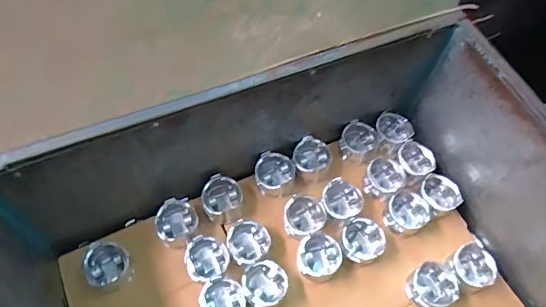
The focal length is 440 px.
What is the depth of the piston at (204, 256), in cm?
74.8
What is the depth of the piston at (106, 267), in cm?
73.9
